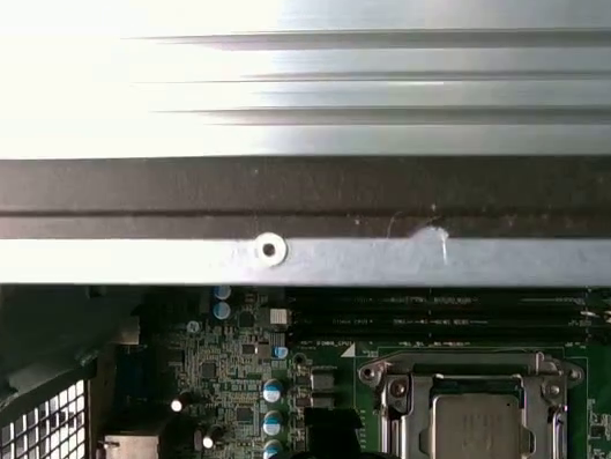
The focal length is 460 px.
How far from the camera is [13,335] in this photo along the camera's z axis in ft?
0.31

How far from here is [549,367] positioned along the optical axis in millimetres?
210

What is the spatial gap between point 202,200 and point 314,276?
1.9 centimetres

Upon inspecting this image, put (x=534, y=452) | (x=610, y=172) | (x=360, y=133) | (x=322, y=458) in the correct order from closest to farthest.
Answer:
(x=610, y=172) → (x=322, y=458) → (x=534, y=452) → (x=360, y=133)

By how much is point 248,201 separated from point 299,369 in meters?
0.16

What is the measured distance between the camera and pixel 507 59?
0.24 metres

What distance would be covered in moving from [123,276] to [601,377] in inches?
8.94

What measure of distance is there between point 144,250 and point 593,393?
0.740 feet

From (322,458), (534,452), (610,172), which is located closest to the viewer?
(610,172)

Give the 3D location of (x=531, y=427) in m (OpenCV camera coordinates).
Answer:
(0.101, 0.089, 0.204)

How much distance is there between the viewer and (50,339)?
0.11 metres

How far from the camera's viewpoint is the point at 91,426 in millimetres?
179

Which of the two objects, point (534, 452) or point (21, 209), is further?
point (534, 452)

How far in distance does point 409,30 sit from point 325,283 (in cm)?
21.3

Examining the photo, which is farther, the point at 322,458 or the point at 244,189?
the point at 322,458

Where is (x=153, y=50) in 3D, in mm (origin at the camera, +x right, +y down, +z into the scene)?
(-81, -95, 242)

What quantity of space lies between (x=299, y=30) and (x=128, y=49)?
0.301 ft

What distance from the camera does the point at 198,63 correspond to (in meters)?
0.24

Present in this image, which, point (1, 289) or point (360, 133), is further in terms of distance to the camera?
point (360, 133)

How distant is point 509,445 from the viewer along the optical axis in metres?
0.20

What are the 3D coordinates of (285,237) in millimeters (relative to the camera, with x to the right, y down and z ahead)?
(-3, 1, 66)

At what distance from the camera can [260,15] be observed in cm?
24.1

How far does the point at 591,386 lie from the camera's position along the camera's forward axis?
21.1 centimetres
